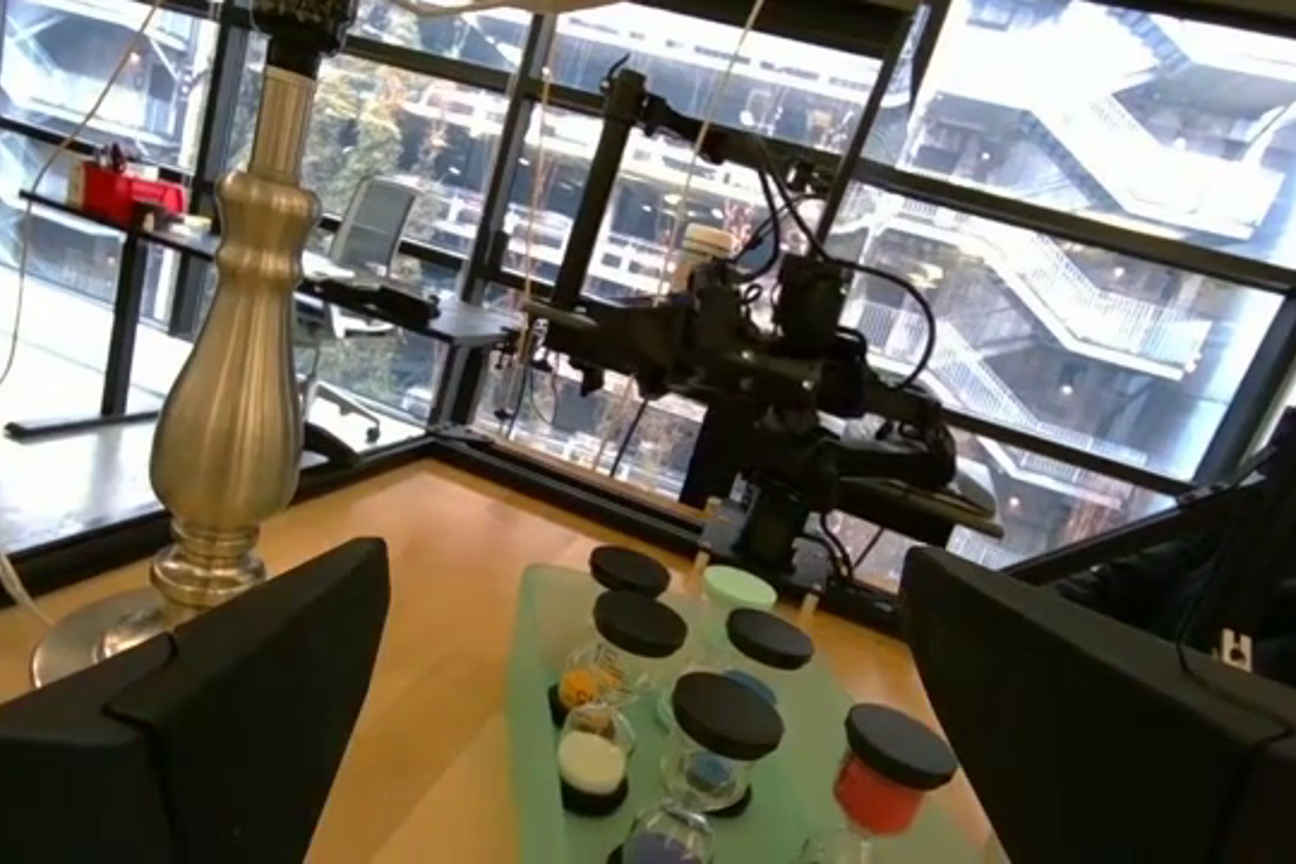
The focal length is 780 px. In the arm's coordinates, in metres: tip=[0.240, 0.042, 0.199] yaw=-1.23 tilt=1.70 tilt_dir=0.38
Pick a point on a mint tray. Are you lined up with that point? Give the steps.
Mint tray: pixel (793, 812)
Going straight down, the gripper lands: below the image
Gap right in the image ~ 0.185 m
Gap up in the image ~ 0.270 m
Image right, in the arm's axes = (cos(yaw), sin(yaw)) = (cos(-1.23), sin(-1.23)) = (0.334, -0.942)
Image up, in the arm's axes = (-sin(yaw), cos(yaw)) = (0.942, 0.334)
Move = gap right * image right + gap up * image up = 0.185 * (0.334, -0.942) + 0.270 * (0.942, 0.334) = (0.316, -0.084) m
Target = tip + move = (0.240, 0.042) + (0.316, -0.084) = (0.556, -0.042) m
Length of the move = sqrt(0.316**2 + (-0.084)**2) = 0.327 m
Lined up (within 0.02 m)? 0.327 >= 0.02, so no
